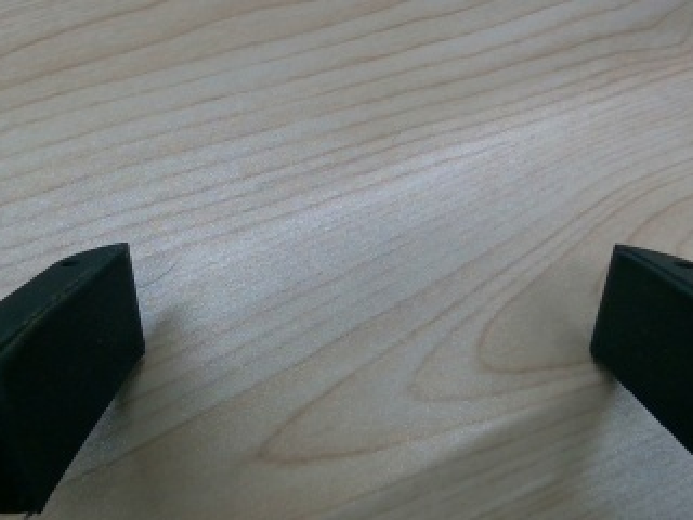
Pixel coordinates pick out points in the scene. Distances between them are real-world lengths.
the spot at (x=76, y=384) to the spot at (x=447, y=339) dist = 73 mm
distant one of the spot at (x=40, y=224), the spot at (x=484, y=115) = the spot at (x=484, y=115)
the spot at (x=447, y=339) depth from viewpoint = 106 mm
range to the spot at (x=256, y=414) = 97 mm
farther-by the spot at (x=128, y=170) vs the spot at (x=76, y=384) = 52 mm
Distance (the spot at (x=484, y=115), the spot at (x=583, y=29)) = 52 mm
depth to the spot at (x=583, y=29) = 151 mm
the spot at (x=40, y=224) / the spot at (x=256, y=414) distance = 72 mm
